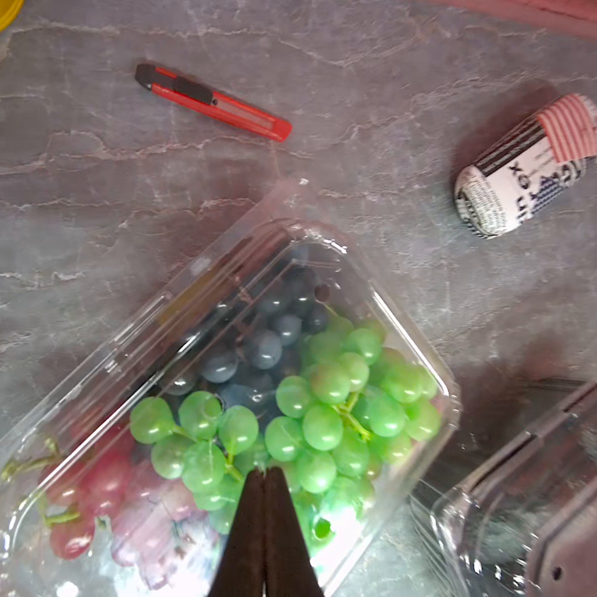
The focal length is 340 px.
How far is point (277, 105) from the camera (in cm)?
23.5
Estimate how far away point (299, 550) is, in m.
0.066
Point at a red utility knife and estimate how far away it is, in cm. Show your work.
Pixel: (190, 94)
Edges: (135, 72), (288, 134)
Span in the image = √((288 - 135)² + (134 - 72)²) = 165 px
True span ≈ 10.2 cm
Depth = focal length × true span / span in the image = 340 × 10.2 / 165 = 21.0 cm
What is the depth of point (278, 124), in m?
0.229
